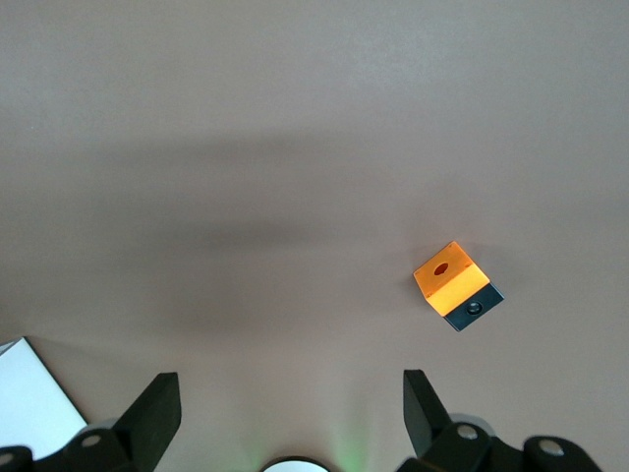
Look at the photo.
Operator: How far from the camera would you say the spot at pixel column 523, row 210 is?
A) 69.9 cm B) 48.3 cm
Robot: B) 48.3 cm
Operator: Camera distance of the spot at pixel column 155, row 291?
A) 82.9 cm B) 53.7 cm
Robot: B) 53.7 cm
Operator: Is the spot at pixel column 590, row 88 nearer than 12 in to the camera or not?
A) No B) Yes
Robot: A) No
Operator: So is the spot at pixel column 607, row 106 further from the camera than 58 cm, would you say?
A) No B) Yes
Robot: A) No
